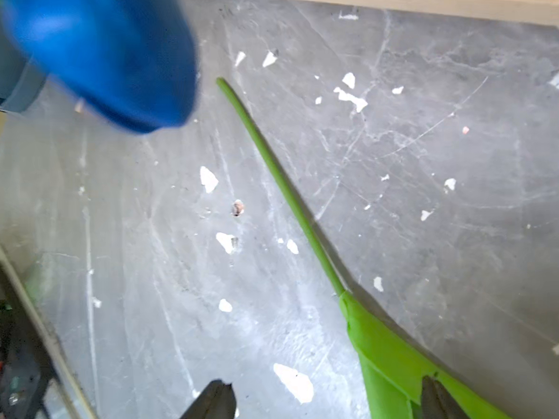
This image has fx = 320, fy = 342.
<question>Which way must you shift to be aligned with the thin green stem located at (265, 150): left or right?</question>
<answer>The answer is left.</answer>
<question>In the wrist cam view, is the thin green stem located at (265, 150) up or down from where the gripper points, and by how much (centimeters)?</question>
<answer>Jog 3.1 centimeters up.</answer>
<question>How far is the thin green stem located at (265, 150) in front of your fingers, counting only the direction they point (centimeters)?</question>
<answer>Estimated 13.7 centimeters.</answer>
